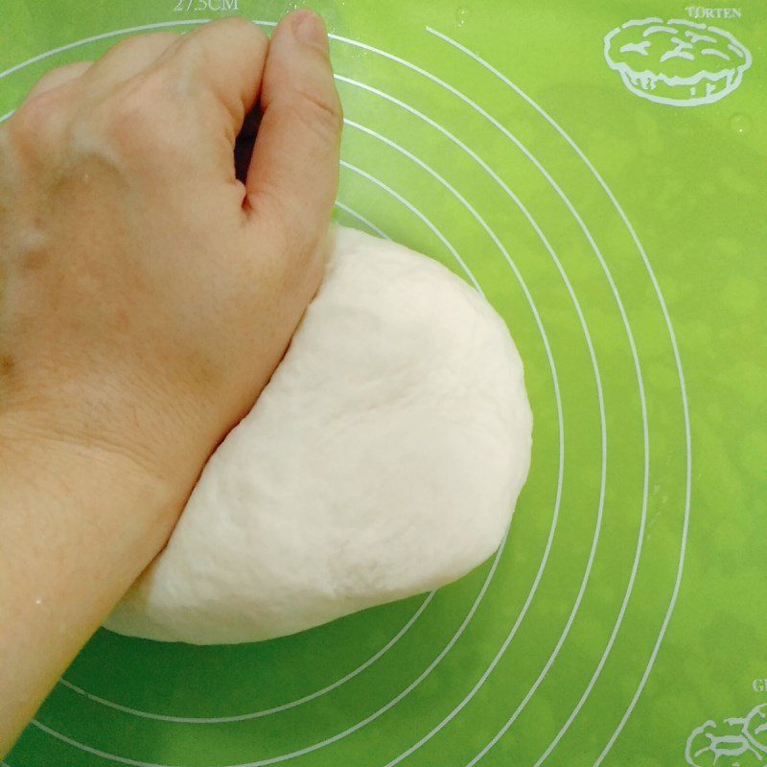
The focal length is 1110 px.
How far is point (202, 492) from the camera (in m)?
0.31
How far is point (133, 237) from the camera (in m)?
0.29
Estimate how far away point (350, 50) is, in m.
0.39
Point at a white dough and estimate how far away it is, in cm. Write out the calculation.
Position in the image: (350, 460)
Edge pixels: (192, 641), (488, 305)
Size in the image = √((488 - 192)² + (641 - 305)²) = 448 px
Real size ≈ 12.6 cm
Depth = focal length × real size / size in the image = 1110 × 12.6 / 448 = 31.2 cm
